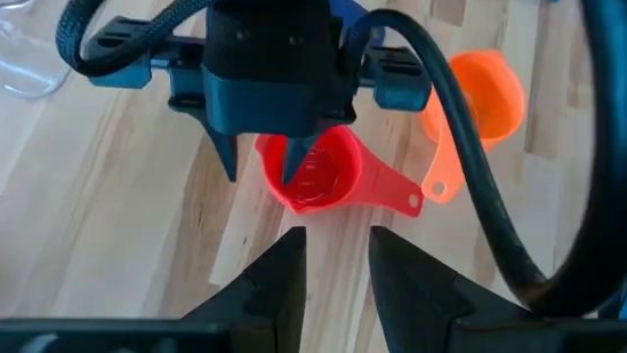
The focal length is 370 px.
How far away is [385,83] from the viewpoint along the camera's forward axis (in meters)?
0.20

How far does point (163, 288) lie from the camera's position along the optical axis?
29.7 cm

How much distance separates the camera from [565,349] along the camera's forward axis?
3.7 centimetres

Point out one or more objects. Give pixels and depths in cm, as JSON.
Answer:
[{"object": "red cup", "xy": [312, 176], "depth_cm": 32.5}]

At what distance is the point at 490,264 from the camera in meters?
0.35

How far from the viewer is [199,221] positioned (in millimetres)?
314

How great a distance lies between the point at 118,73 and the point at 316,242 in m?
0.21

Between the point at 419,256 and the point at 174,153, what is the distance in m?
0.28

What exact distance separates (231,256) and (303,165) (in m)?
0.10

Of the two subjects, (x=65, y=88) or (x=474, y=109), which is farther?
(x=474, y=109)

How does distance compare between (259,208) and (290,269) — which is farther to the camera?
(259,208)

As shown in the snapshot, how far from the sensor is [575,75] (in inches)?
16.59

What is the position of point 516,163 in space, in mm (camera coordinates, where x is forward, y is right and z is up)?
(379, 208, 13)

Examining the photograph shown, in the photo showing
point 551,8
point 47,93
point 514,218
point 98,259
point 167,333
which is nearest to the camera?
point 167,333

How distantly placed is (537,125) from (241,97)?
1.204ft

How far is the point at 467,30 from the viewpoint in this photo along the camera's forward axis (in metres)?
0.41

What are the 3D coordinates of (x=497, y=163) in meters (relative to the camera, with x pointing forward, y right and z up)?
(0.376, 0.186, 0.013)

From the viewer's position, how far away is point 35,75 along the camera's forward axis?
31.8cm
